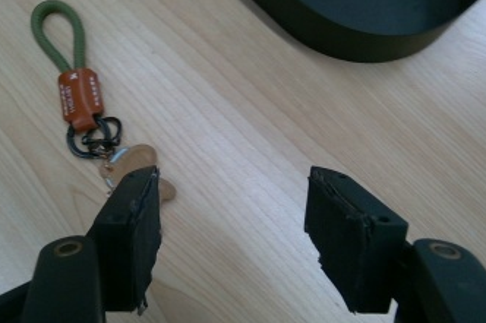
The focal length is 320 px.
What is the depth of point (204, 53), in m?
0.22
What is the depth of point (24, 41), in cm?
22.0
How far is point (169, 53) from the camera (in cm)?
21.8
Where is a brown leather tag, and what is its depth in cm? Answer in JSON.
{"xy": [78, 81], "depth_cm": 19.8}
